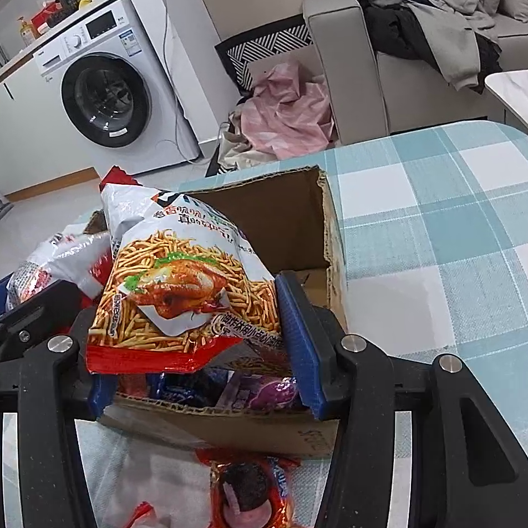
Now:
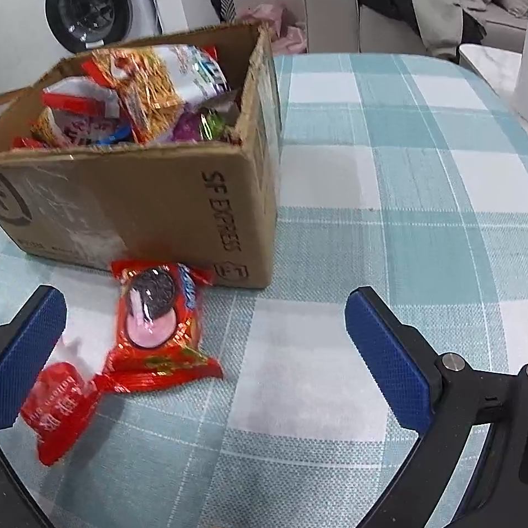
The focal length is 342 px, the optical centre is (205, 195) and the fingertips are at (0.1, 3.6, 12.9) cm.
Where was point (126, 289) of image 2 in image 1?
[218, 481]
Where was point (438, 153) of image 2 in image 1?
[504, 256]
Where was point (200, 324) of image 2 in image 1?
[292, 499]
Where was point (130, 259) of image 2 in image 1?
[215, 448]
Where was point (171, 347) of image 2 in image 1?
out of view
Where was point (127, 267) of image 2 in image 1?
[215, 458]
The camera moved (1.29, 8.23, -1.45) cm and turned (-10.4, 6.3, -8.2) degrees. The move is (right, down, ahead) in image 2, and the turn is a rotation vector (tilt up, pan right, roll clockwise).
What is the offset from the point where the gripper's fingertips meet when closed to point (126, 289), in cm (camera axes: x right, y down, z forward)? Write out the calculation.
In image 1: (218, 481)
Lens distortion: too large to triangulate
Depth by eye ≈ 18.8 cm
Right of the camera ≈ -4.6 cm
Down from the camera ≈ 5.4 cm
From the fingertips = (right, down, depth) − fingertips = (-4.6, 5.4, 18.8) − (0.1, 3.6, 12.9) = (-4.7, 1.8, 5.9) cm
Between the fingers? no
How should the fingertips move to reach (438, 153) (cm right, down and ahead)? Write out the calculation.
In image 1: (504, 256)
Lens distortion: too large to triangulate
Depth by eye ≈ 24.9 cm
Right of the camera ≈ 20.6 cm
Down from the camera ≈ -3.7 cm
From the fingertips = (right, down, depth) − fingertips = (20.6, -3.7, 24.9) − (0.1, 3.6, 12.9) = (20.5, -7.3, 12.0) cm
Between the fingers? no
